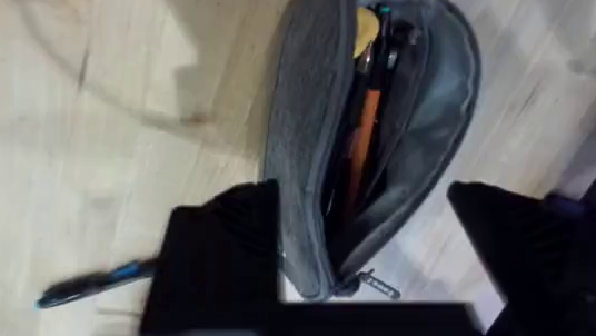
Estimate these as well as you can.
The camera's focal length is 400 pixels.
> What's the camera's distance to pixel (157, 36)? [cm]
26.6
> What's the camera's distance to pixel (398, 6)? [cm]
26.0
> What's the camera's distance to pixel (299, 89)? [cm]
25.0
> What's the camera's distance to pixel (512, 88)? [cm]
33.6
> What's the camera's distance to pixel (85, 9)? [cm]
25.1
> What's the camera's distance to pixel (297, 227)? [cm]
26.8
